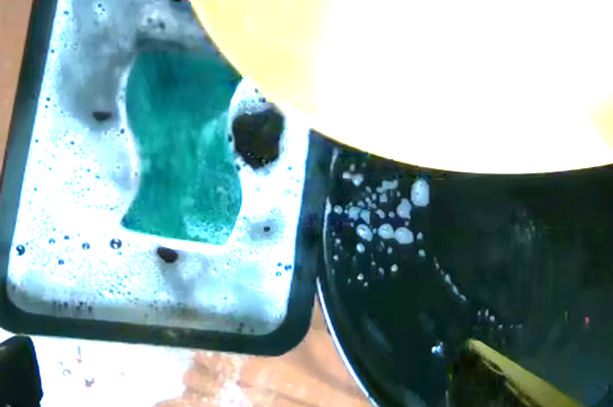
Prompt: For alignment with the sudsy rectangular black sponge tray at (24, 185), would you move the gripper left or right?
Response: left

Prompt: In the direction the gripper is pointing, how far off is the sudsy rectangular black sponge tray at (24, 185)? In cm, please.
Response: 20.3

